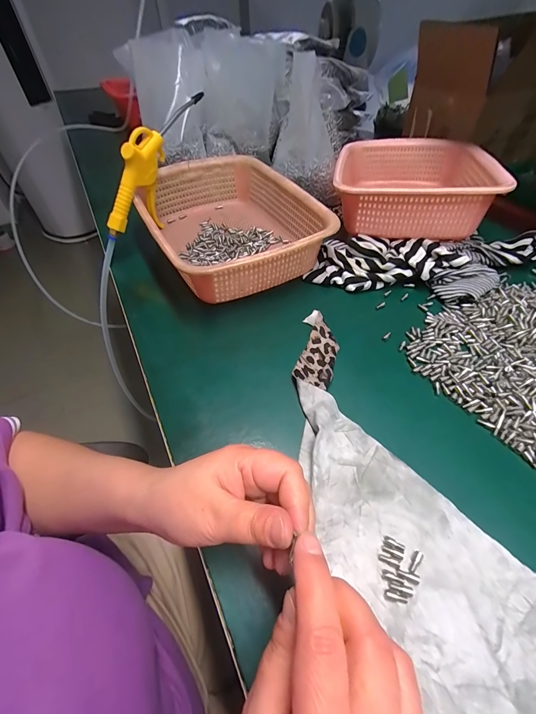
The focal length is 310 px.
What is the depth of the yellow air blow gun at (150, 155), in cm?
44.4
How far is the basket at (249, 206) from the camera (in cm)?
45.8
